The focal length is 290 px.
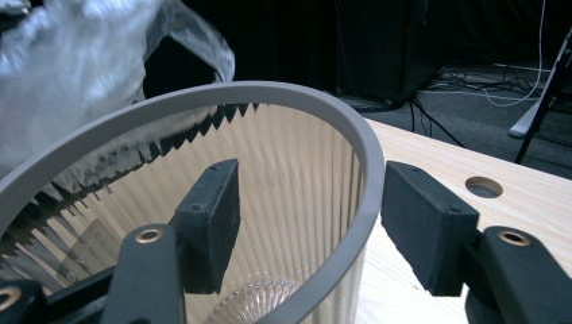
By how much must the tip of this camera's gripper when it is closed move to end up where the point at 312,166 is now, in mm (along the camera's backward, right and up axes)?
(-108, 11, 3)

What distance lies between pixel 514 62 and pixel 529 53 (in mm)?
93

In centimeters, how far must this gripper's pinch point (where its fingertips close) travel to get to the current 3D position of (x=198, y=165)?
15.4

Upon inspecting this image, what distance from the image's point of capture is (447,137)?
1.629 meters

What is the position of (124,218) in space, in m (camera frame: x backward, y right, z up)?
(-0.218, -0.120, -0.042)

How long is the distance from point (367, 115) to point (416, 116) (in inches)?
11.60

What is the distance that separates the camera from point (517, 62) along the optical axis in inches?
75.98

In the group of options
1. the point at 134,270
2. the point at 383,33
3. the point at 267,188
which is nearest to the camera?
the point at 134,270

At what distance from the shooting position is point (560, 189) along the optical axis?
1.407 feet

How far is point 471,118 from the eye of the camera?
172.9 cm

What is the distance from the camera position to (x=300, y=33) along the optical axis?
172.0 centimetres

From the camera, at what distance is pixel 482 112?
176.0cm

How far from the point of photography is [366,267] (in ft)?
1.220

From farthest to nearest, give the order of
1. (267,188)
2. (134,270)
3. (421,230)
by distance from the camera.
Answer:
(267,188) → (421,230) → (134,270)

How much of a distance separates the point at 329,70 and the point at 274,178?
1.761m

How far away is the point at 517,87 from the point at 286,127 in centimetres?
231.1

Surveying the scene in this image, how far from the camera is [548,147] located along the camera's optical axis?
1.435 m

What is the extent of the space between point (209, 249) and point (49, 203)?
0.171 meters

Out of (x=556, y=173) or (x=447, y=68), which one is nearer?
(x=556, y=173)

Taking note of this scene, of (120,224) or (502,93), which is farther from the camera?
(502,93)

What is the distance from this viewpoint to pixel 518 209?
41.0 centimetres

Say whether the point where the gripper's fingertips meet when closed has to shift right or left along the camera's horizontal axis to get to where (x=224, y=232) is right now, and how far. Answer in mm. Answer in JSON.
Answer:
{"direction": "left", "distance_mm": 26}

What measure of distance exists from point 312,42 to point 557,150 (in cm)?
136.3

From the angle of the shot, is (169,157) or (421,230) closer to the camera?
(421,230)

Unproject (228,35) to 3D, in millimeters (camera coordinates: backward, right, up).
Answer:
(-1658, -322, 714)

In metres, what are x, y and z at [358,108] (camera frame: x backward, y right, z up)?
(-1.935, 0.480, 0.349)

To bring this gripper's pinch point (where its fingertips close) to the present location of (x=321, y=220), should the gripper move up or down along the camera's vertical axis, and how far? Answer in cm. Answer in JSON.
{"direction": "down", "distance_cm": 4.0}
